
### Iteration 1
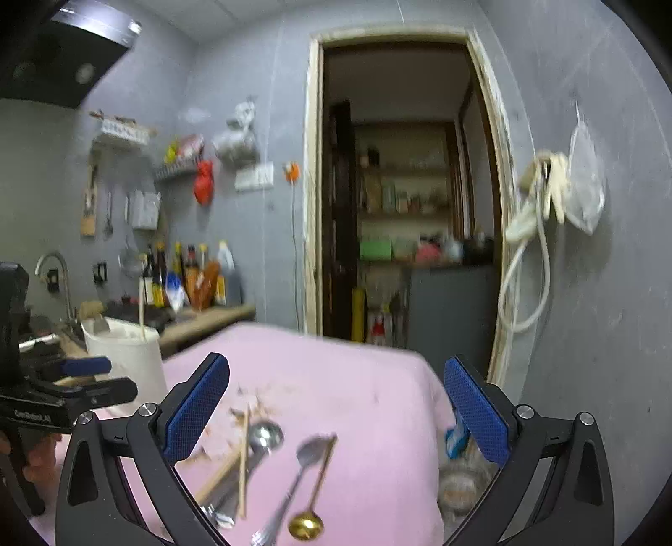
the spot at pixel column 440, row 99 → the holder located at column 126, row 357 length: 230.3 cm.
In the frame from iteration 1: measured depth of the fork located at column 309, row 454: 22.7 cm.
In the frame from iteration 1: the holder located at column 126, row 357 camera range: 20.4 cm.

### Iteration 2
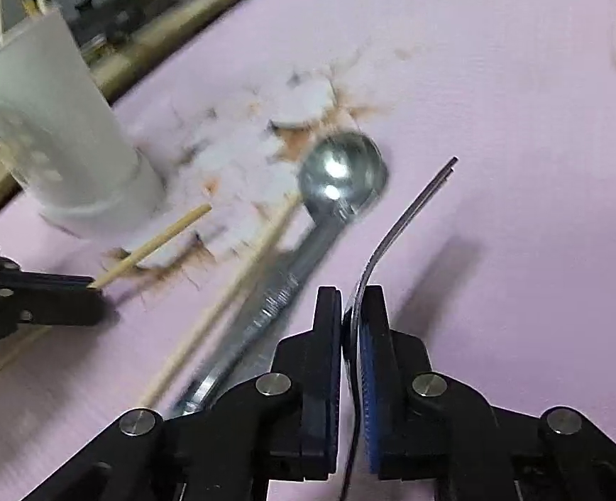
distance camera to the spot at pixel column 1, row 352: 20.7 cm.

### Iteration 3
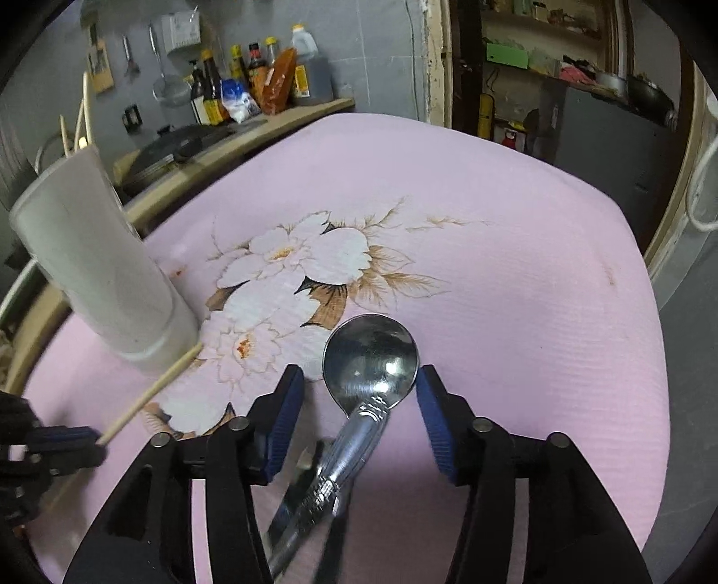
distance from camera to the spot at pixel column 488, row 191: 20.8 cm.
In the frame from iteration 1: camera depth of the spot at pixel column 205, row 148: 96.5 cm.

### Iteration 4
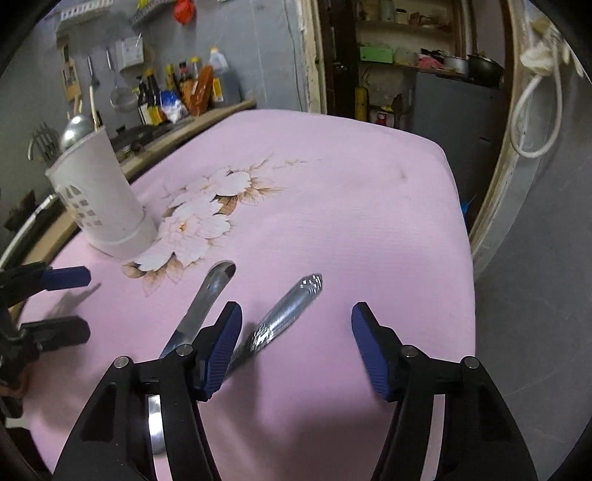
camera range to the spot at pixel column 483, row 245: 70.2 cm.
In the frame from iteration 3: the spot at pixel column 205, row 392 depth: 12.2 cm.
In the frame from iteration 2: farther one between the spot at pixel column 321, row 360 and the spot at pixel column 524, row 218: The spot at pixel column 524, row 218.

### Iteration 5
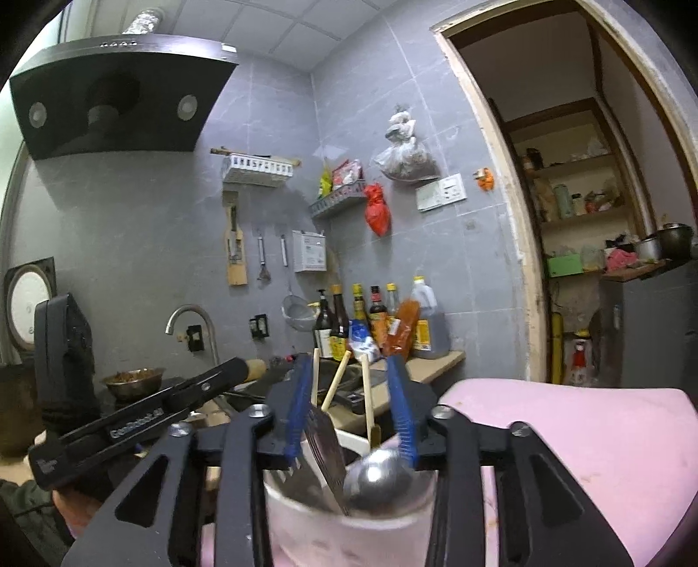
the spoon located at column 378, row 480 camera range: 9.3 cm.
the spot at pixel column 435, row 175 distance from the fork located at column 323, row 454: 85.2 cm.
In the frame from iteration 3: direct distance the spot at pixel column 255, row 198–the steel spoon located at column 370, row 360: 20.8 cm.
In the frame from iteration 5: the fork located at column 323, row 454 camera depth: 10.2 cm.
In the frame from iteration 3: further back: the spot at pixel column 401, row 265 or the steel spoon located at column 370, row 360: The spot at pixel column 401, row 265.
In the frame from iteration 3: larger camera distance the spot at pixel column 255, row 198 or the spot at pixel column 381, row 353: The spot at pixel column 255, row 198.
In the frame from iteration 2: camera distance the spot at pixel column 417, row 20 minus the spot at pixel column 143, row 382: 11.5 cm.
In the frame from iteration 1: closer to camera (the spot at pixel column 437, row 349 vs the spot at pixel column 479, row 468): The spot at pixel column 479, row 468.
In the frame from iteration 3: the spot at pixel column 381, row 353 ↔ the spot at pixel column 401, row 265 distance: 6.8 cm.
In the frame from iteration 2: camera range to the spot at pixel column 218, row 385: 15.6 cm.
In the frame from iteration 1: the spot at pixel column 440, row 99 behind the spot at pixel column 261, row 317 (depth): 58.0 cm.
